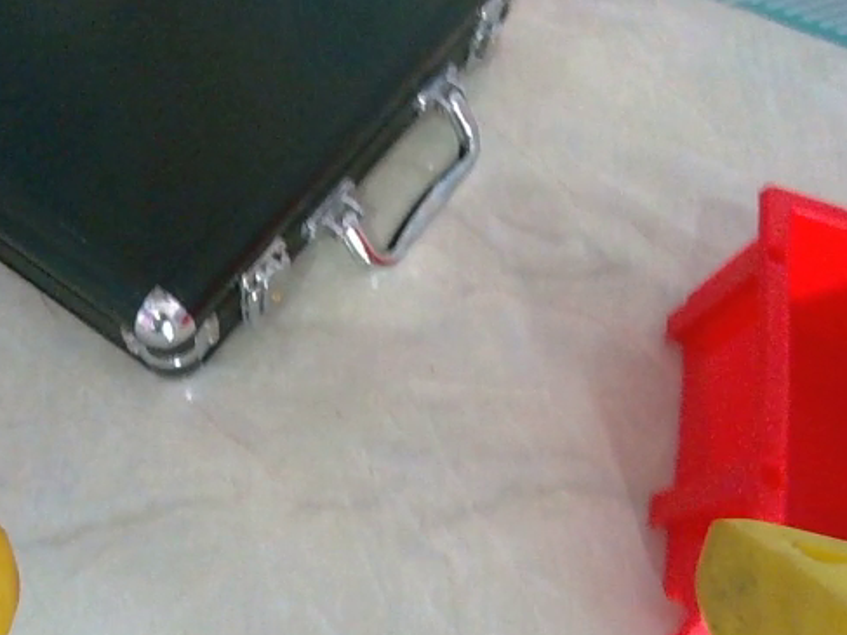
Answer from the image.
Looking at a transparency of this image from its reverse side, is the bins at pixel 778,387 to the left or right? Left.
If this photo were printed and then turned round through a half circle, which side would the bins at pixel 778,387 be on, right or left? Left.
